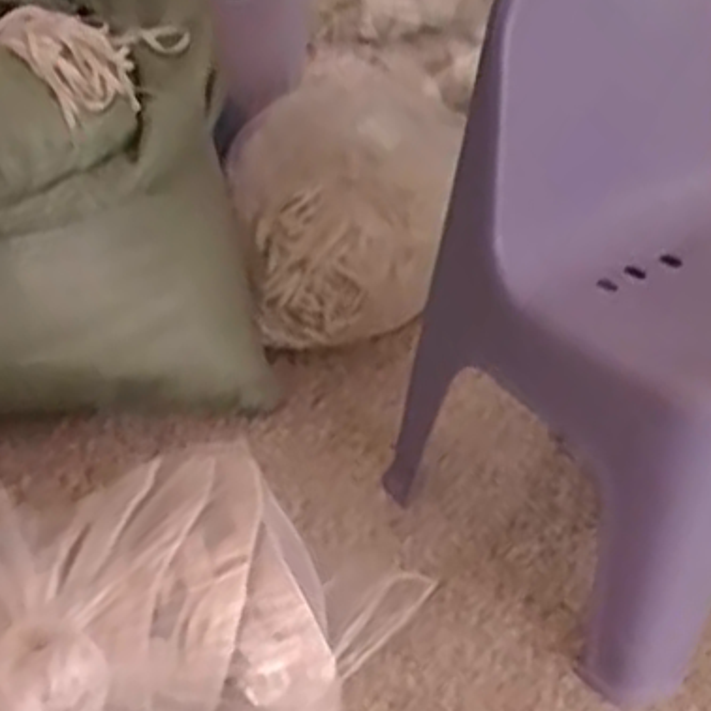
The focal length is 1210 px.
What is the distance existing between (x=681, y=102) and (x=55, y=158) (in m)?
0.576

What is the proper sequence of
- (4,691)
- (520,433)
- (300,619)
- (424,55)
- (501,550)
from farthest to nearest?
(424,55) > (520,433) > (501,550) > (300,619) > (4,691)

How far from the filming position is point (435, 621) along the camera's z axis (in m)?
1.151

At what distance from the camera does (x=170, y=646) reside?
830 mm

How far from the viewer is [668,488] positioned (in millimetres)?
1001

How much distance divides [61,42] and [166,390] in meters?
0.367

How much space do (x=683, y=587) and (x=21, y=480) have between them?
67.6 cm

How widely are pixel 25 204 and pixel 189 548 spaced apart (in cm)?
43.5

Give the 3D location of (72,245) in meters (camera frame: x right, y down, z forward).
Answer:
(-0.270, -0.104, 1.182)

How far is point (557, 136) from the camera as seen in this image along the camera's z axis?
42.00 inches

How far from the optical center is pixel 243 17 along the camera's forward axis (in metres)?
1.444

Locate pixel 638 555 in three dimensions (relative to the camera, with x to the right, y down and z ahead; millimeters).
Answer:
(245, 173, 1025)

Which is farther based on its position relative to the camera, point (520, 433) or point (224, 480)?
point (520, 433)

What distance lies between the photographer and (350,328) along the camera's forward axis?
139.6cm

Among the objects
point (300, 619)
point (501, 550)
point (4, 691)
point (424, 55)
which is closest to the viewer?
point (4, 691)

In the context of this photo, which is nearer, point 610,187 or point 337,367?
point 610,187

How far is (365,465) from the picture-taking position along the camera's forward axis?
1.325 metres

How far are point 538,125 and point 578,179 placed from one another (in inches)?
2.73

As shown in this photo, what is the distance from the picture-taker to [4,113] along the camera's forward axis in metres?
1.119

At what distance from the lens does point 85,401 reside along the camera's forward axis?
1.288 meters

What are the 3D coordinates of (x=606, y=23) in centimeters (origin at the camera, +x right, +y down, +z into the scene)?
(21.3, -28.0, 103.6)

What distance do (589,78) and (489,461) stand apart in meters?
0.455
